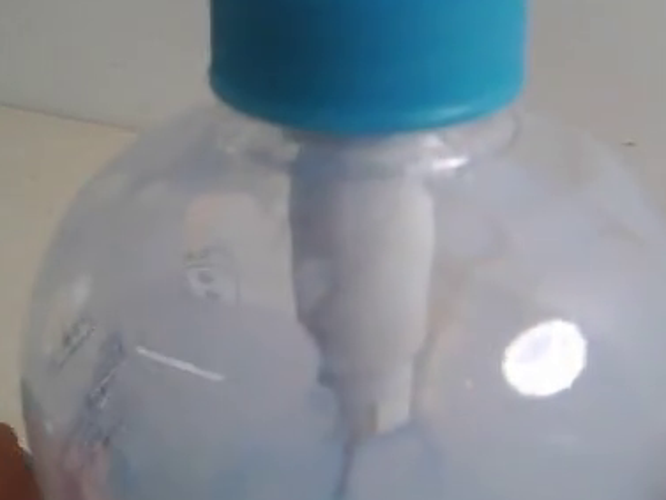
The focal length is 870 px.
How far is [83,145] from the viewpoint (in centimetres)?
56.8

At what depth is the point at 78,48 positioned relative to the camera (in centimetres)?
56.1

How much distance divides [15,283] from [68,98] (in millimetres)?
193

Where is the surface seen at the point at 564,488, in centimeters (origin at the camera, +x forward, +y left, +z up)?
(9.0, -2.4, -2.5)

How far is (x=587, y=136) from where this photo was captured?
45.1 centimetres

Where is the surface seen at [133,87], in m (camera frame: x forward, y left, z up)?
(0.560, 0.127, 0.104)

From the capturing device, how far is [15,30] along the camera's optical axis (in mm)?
575

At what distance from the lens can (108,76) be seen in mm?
563

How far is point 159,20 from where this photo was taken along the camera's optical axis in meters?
0.523

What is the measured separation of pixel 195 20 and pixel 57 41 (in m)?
0.108

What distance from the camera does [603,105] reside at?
439 millimetres

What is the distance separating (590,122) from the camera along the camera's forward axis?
447 millimetres

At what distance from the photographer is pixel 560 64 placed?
17.23 inches

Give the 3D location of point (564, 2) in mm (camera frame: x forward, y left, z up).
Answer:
(421, -113, 121)
